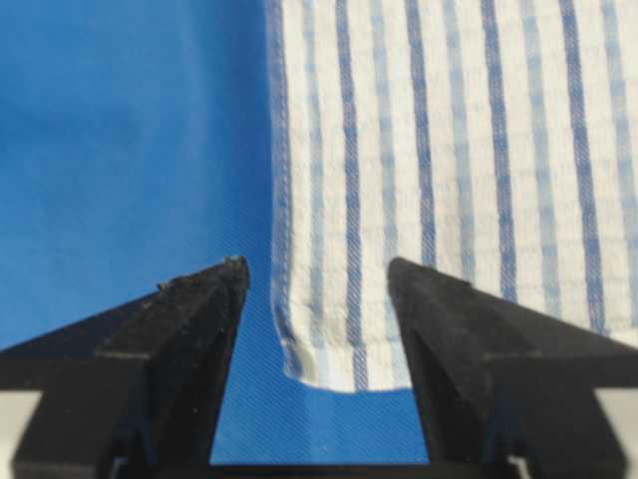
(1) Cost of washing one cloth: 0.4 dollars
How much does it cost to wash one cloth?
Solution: Washing one cloth costs 0.4 dollars.
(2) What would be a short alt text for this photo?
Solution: Gripper jaws above a striped cloth
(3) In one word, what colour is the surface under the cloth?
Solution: Blue
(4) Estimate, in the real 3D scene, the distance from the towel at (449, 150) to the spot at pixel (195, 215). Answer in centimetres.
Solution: Approx. 9.1 cm.
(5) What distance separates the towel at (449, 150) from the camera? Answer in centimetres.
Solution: Approx. 22.8 cm.
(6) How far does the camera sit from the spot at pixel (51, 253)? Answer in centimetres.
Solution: Approx. 24.0 cm.
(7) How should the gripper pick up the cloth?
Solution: Pinch it gently by an edge.
